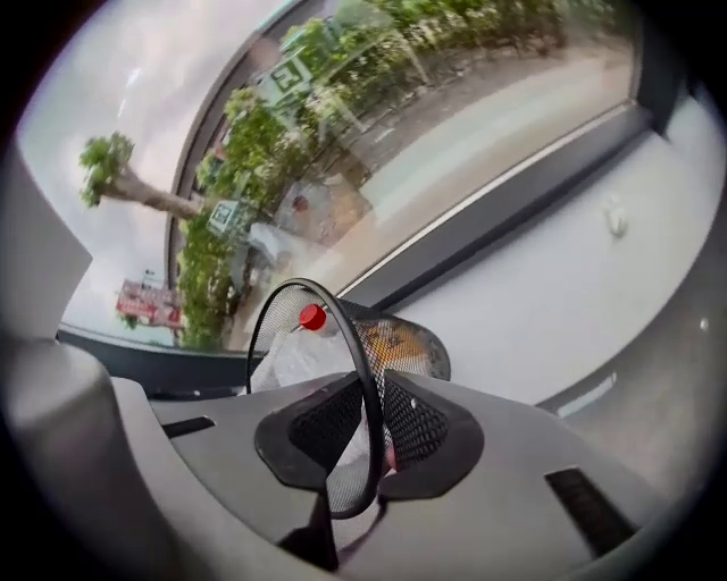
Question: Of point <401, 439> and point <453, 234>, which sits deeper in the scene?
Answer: point <453, 234>

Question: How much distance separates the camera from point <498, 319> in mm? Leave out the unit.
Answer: 242

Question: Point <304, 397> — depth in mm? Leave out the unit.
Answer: 72

